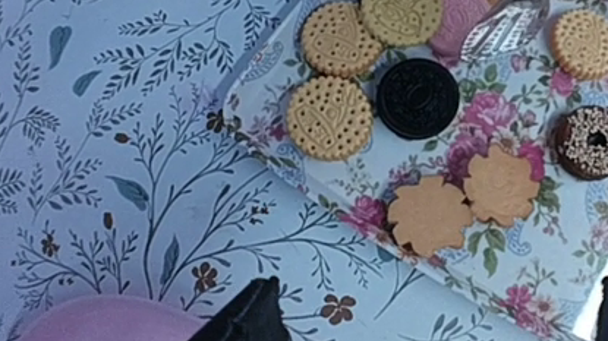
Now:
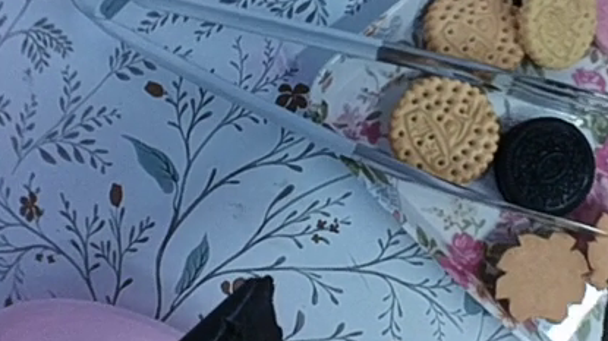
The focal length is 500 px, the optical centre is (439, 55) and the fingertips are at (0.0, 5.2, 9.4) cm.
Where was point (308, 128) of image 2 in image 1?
[232, 140]
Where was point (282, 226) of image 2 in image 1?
[226, 216]
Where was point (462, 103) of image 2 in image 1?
[337, 93]
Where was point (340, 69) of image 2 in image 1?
[243, 91]
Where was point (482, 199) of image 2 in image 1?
[371, 166]
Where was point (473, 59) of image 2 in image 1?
[341, 59]
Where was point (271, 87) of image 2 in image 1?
[201, 116]
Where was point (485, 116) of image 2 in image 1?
[357, 99]
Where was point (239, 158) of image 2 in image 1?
[188, 173]
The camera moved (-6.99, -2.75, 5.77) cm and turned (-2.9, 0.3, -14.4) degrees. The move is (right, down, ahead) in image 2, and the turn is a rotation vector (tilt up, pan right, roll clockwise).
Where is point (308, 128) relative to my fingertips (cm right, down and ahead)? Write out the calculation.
Match in image 1: (232, 140)
Lens distortion: too large to triangulate
Depth ~ 19.0 cm
Right of the camera ~ -5.1 cm
Down from the camera ~ 2.9 cm
From the fingertips = (right, down, depth) - fingertips = (-5.1, 2.9, 19.0) - (0.0, 5.2, 9.4) = (-5.1, -2.3, 9.6) cm
Would closing now pinch that exact spot? no
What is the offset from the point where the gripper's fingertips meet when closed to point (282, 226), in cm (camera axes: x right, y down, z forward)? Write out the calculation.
Match in image 1: (226, 216)
Lens distortion: large, but it mostly cancels out here
Corrected for the turn = (226, 216) rotated by (2.9, -0.3, 14.4) degrees = (196, 132)
Shift in y = 132 - 226 = -94 px
Pixels from centre = 132 - 55 = 77 px
Depth = (focal length * move down - pixels from centre * move ahead) / shift = (500 * (-2.75) - 77 * 5.77) / (-94) = (-1375 - 444.29) / (-94) = -1819.29 / (-94) = 19.4 cm
Right of the camera ~ -6.6 cm
Down from the camera ~ 7.2 cm
From the fingertips = (right, down, depth) - fingertips = (-6.6, 7.2, 19.4) - (0.0, 5.2, 9.4) = (-6.6, 2.0, 10.0) cm
Would closing now pinch that exact spot? no
